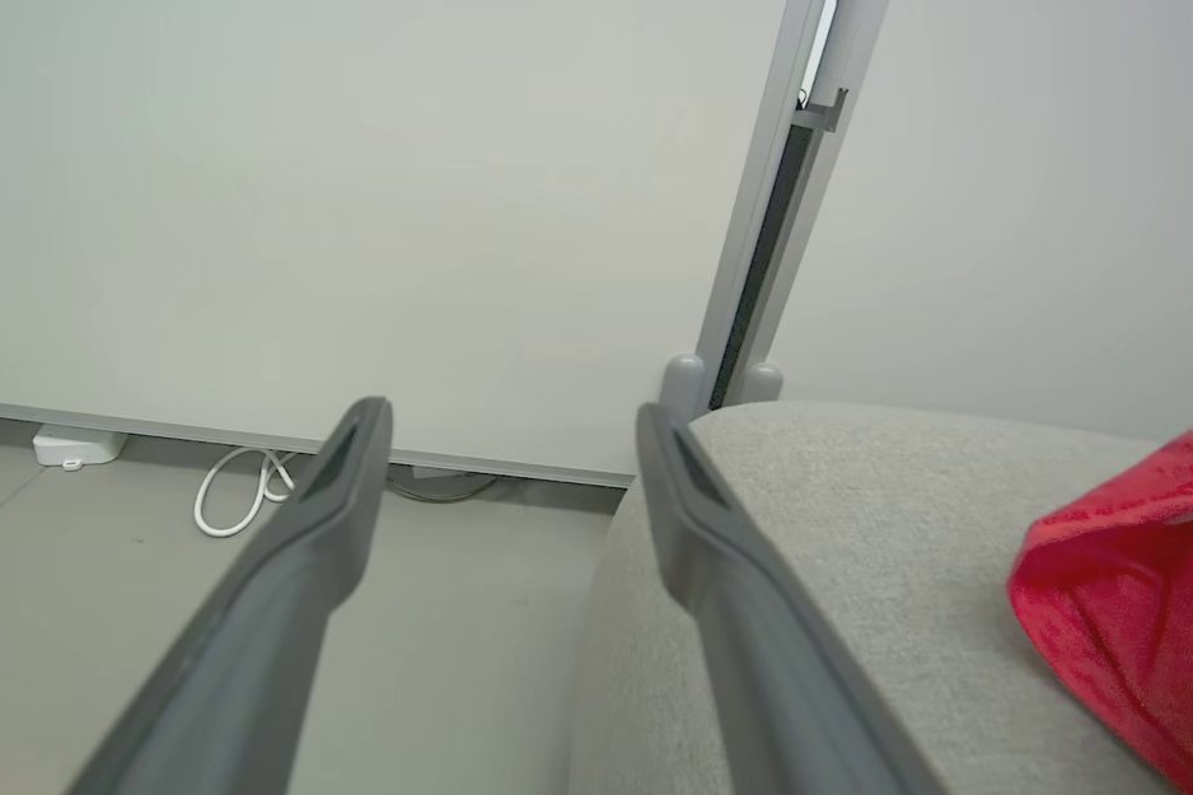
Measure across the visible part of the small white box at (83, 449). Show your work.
Actual span ≈ 9.7 cm
Opposite edges: (33, 444), (117, 454)
Apparent span = √((117 − 33)² + (454 − 444)²) = 85 px
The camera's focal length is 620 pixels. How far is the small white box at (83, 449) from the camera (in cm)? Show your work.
Distance from the camera = focal length × actual span / apparent span = 620 × 9.7 / 85 = 70.8 cm
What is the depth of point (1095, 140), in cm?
50.1
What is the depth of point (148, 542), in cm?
66.6
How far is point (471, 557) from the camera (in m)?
0.69
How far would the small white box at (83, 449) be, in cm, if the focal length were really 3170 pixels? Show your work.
Distance from the camera = focal length × actual span / apparent span = 3170 × 9.7 / 85 = 361.8 cm
